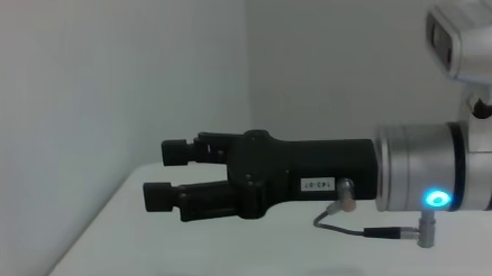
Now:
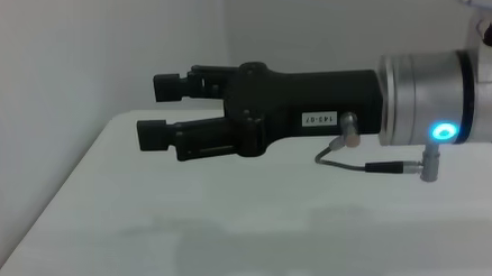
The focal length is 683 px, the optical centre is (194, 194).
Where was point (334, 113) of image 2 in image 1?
[331, 179]
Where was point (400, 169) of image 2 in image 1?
[397, 235]
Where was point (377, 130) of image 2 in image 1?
[374, 196]
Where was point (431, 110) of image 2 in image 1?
[425, 178]
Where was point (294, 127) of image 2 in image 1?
[294, 191]
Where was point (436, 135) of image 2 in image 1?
[430, 202]
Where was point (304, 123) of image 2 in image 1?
[303, 188]
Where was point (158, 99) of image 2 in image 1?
[166, 163]
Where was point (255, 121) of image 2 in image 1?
[256, 185]
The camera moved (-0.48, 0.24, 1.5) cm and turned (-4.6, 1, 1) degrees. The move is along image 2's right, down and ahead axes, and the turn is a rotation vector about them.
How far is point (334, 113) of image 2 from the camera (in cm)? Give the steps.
In image 1: (331, 179)
Lens distortion: small
Corrected for the turn = (331, 179) rotated by (4.6, -1, -1) degrees = (319, 122)
Shift in x = 319 - 334 = -15 px
Pixels from centre = 319 - 194 = 125 px
Depth = (focal length * move right - pixels from centre * move ahead) / shift = (683 * (-0.48) - 125 * 1.5) / (-15) = (-327.84 - 187.5) / (-15) = -515.34 / (-15) = 34.4 cm
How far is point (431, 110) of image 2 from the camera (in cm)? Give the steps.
In image 1: (425, 178)
Lens distortion: small
Corrected for the turn = (425, 178) rotated by (4.6, -1, -1) degrees = (412, 119)
Shift in x = 412 - 431 = -19 px
Pixels from centre = 412 - 194 = 218 px
Depth = (focal length * move right - pixels from centre * move ahead) / shift = (683 * (-0.48) - 218 * 1.5) / (-19) = (-327.84 - 327) / (-19) = -654.84 / (-19) = 34.5 cm
